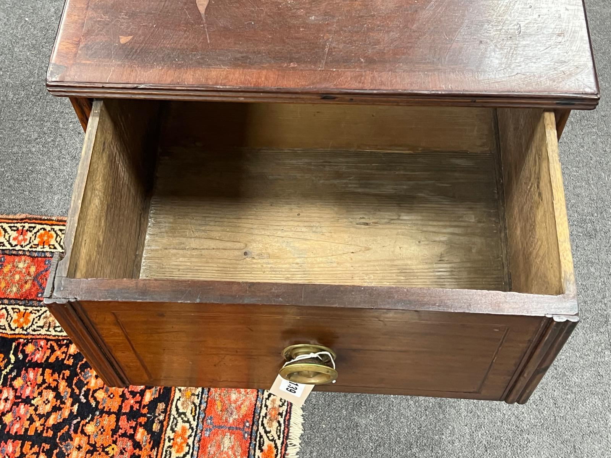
length estimate for the open drawer @ (317, 246): 0.464 m
camera-to-brass knob @ (308, 365) distance: 0.765 m
the paper auction tag @ (291, 391) / the open drawer @ (317, 246) distance: 0.154 m
object width the brass knob @ (308, 365): 0.039 m
